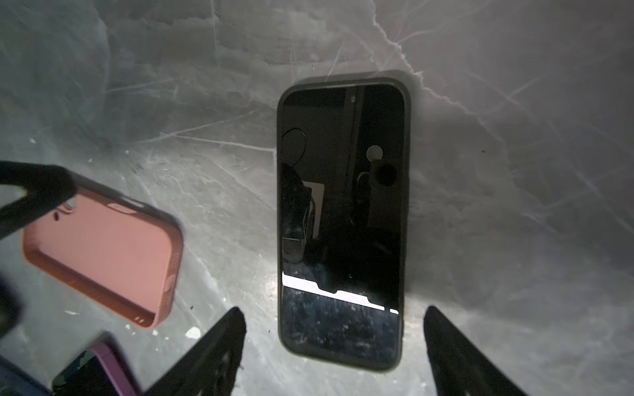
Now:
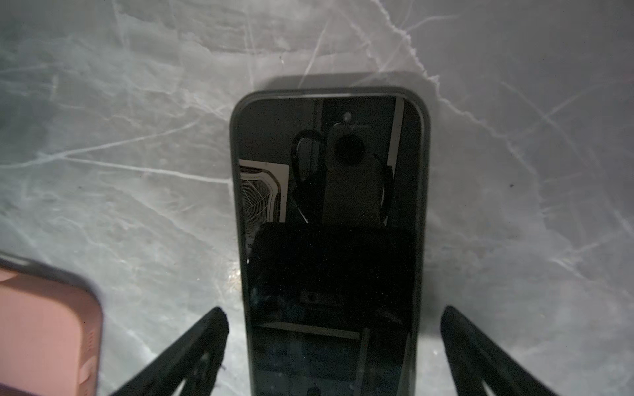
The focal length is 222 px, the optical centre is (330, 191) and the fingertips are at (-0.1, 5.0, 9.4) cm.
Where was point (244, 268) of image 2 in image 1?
[279, 213]
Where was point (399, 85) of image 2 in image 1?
[393, 79]
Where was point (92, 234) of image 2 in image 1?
[184, 186]
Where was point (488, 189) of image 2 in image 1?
[464, 154]
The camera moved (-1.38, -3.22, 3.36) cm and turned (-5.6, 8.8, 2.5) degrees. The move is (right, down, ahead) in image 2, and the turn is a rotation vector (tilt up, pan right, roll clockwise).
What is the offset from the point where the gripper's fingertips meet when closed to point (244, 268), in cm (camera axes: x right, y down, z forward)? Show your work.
In image 1: (279, 213)
Lens distortion: small
With the camera's turn undone = (279, 213) rotated by (5.6, -8.8, -2.5) degrees = (242, 195)
Shift in y = 195 - 268 = -73 px
Pixels from centre = 195 - 191 = 4 px
Depth = (focal length * move down - pixels from centre * move ahead) / shift = (222 * (-3.22) - 4 * 3.36) / (-73) = (-714.84 - 13.44) / (-73) = -728.28 / (-73) = 10.0 cm
Right of the camera: about -3.9 cm
Down from the camera: about 3.3 cm
From the fingertips = (right, down, depth) - fingertips = (-3.9, 3.3, 10.0) - (-0.1, 5.0, 9.4) = (-3.8, -1.7, 0.6) cm
Would the fingertips close on that exact spot? maybe
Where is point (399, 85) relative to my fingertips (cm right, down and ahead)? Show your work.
In image 1: (393, 79)
Lens distortion: small
With the camera's turn undone = (393, 79) rotated by (5.6, -8.8, -2.5) degrees = (354, 52)
Shift in x = 354 - 399 = -45 px
Pixels from centre = 354 - 330 = 24 px
Depth = (focal length * move right - pixels from centre * move ahead) / shift = (222 * (-1.38) - 24 * 3.36) / (-45) = (-306.36 - 80.64) / (-45) = -387 / (-45) = 8.6 cm
Right of the camera: about 2.7 cm
Down from the camera: about -3.8 cm
From the fingertips = (right, down, depth) - fingertips = (2.7, -3.8, 8.6) - (-0.1, 5.0, 9.4) = (2.8, -8.8, -0.8) cm
Would the fingertips close on that exact spot? no
